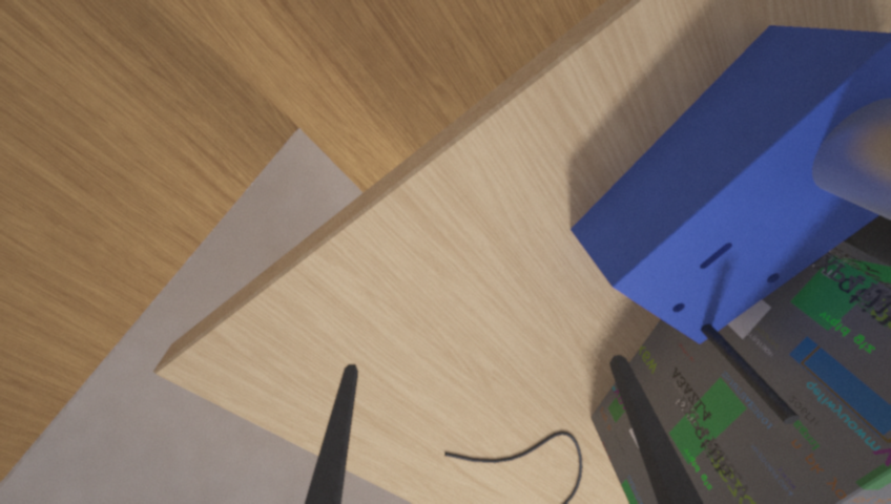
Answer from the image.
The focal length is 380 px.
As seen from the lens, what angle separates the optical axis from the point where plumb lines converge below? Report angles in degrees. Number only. 34
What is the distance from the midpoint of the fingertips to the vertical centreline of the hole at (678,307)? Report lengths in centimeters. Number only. 12
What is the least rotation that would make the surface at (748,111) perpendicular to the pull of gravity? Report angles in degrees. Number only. 90
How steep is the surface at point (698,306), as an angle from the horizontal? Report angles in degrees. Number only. 0
